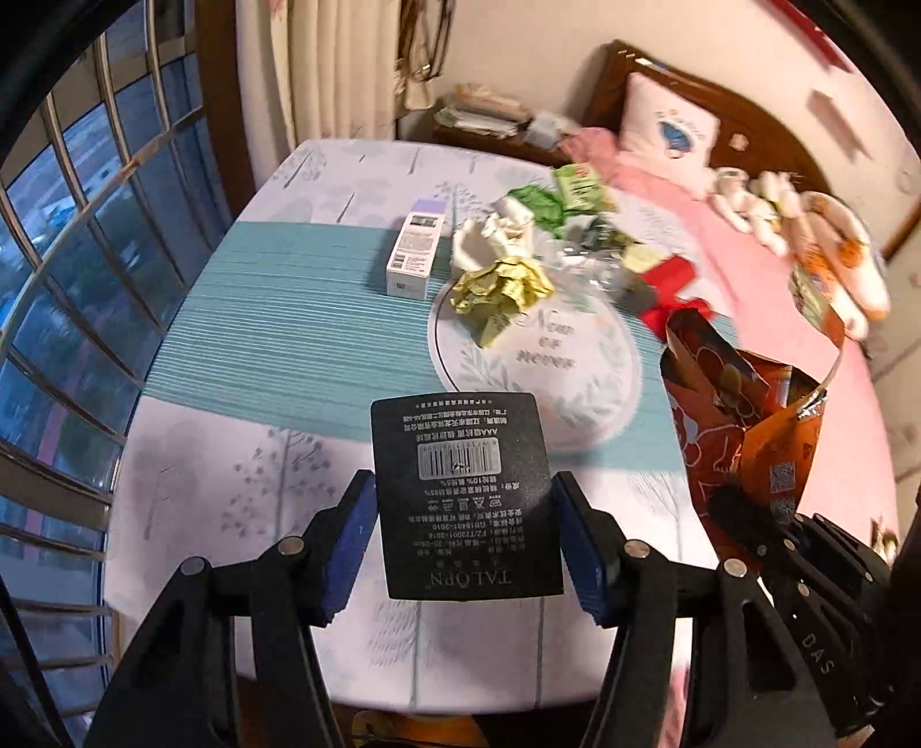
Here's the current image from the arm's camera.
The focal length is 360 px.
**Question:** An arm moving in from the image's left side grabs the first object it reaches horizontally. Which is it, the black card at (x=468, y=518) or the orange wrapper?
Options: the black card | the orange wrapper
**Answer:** the black card

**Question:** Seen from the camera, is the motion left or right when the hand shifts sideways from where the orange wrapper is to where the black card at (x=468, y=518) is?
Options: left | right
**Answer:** left

